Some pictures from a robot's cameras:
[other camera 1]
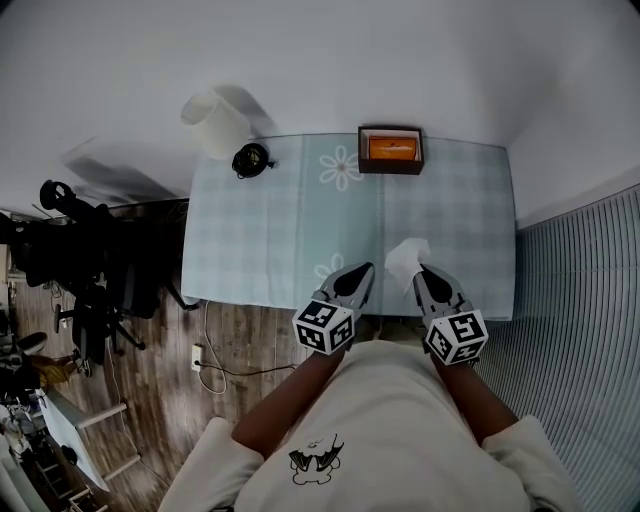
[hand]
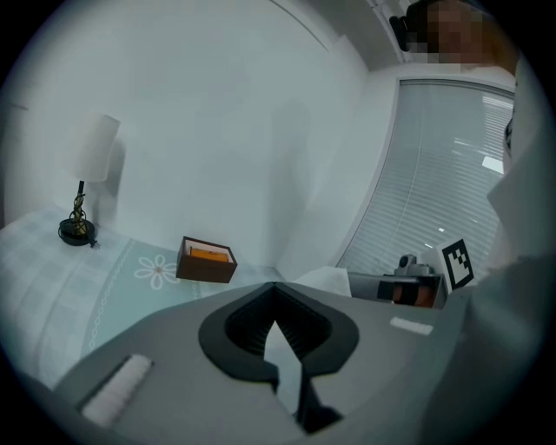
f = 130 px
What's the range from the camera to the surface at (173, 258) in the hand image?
roughly 41.6 centimeters
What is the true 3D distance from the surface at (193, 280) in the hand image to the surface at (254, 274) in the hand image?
roughly 30.2 centimeters
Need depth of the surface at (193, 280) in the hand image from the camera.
roughly 38.6 centimeters
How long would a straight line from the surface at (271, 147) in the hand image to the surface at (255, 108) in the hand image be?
roughly 17.6 centimeters
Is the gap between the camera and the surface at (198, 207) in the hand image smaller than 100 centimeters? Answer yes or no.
yes
